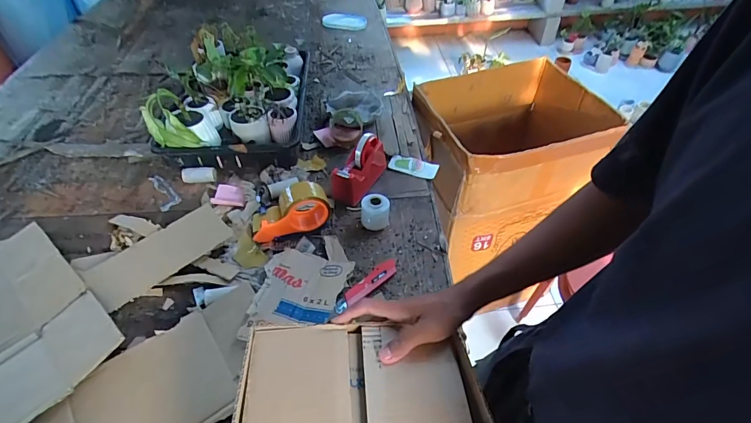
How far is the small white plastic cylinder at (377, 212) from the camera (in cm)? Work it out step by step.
Edge pixels: (375, 193), (375, 231)
True size ≈ 7.8 cm
Size in pixels = 231 - 193 = 38 px
Focal length ≈ 410 px
Distance = focal length * true size / size in pixels = 410 * 7.8 / 38 = 84.2 cm
